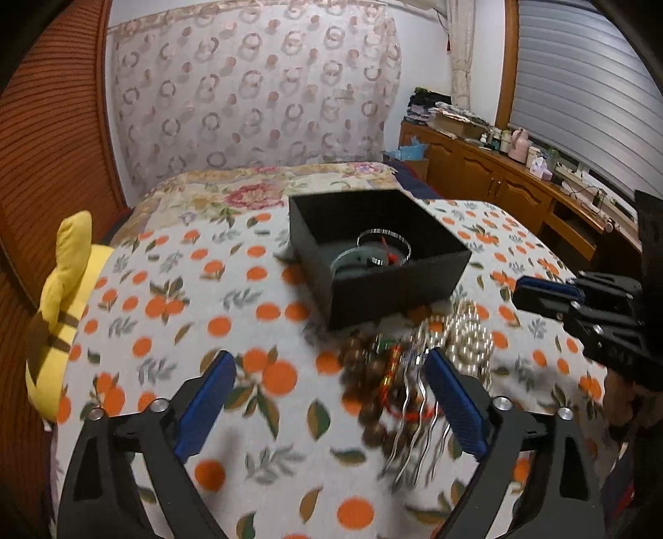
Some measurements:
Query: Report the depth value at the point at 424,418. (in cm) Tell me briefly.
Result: The point at 424,418 sits 14.4cm from the camera.
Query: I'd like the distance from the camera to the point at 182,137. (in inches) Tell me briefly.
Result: From the lens, the point at 182,137 is about 57.7in away.
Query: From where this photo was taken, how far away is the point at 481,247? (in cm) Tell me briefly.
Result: The distance between the lens and the point at 481,247 is 30.7cm.
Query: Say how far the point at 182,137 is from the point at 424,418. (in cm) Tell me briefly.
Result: The actual distance between the point at 182,137 and the point at 424,418 is close to 215.0cm.
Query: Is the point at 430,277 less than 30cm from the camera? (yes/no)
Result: yes
